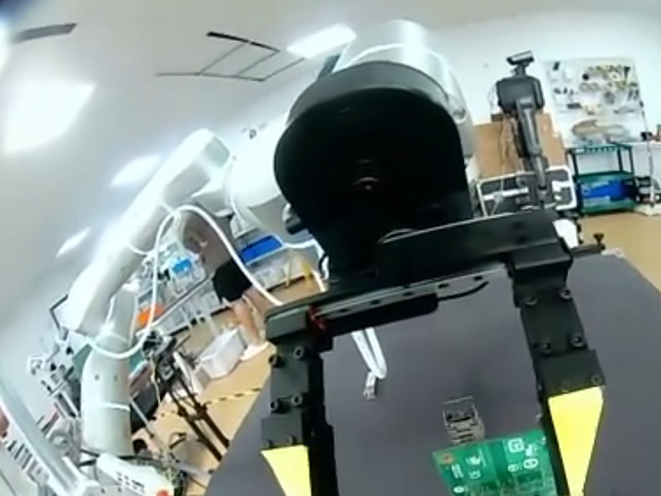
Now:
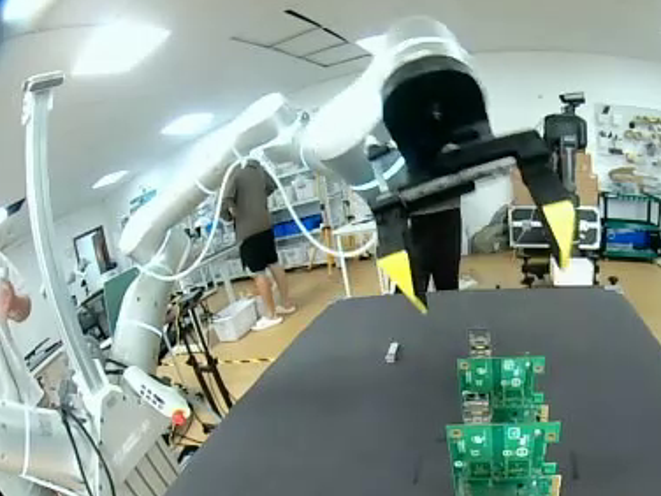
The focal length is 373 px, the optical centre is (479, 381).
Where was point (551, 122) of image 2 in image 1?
[502, 87]
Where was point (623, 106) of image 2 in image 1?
[573, 59]
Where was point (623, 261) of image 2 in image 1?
[603, 214]
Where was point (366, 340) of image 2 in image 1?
[340, 370]
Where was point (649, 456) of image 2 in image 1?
out of view
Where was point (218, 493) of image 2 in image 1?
out of view
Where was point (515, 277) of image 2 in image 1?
hidden
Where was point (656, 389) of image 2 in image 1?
out of view
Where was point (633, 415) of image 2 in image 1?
out of view
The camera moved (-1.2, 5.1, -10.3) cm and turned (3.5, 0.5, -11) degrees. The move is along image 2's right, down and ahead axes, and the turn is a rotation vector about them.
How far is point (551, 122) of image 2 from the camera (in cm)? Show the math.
Match in image 1: (502, 87)
Lens distortion: too large to triangulate
Estimated depth ≈ 184.7 cm
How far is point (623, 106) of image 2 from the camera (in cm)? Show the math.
Match in image 1: (573, 59)
Lens distortion: too large to triangulate
Estimated depth ≈ 294.4 cm
